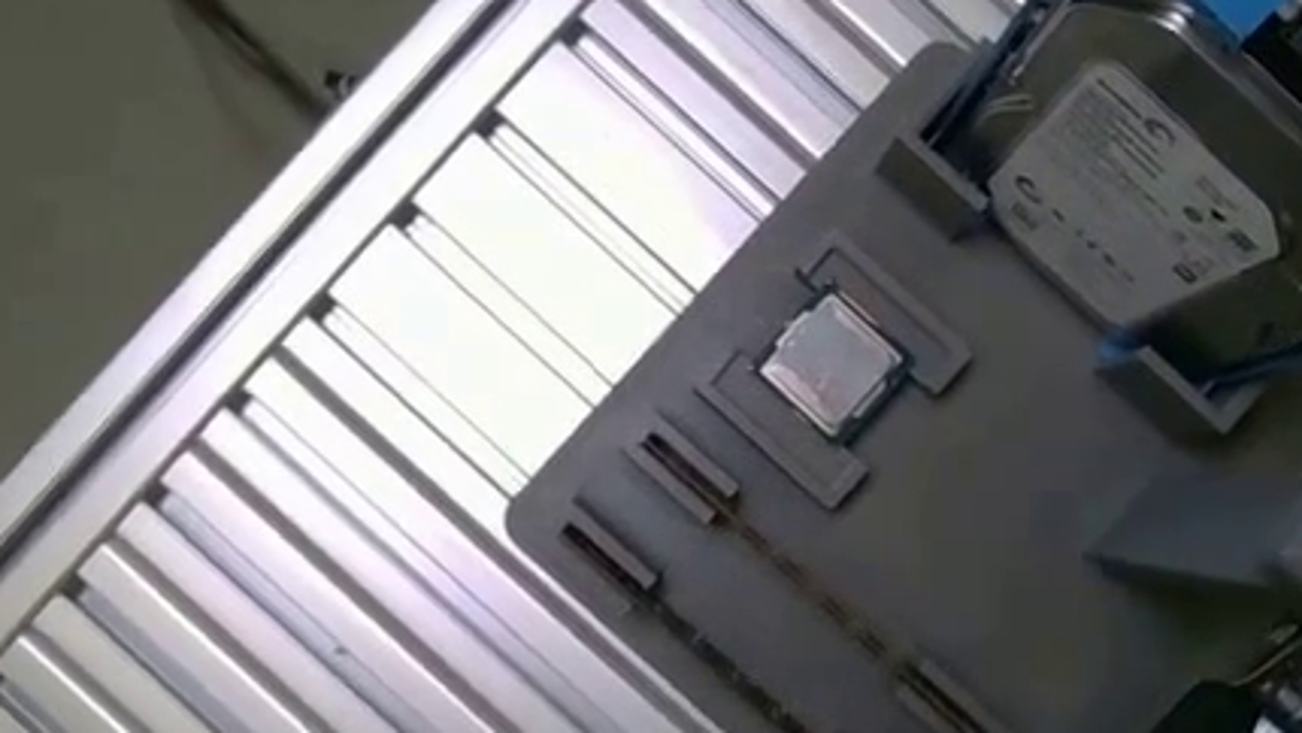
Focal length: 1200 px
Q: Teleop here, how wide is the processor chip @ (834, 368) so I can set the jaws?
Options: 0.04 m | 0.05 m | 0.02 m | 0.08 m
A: 0.04 m
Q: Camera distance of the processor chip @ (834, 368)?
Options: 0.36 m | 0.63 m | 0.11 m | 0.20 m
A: 0.36 m
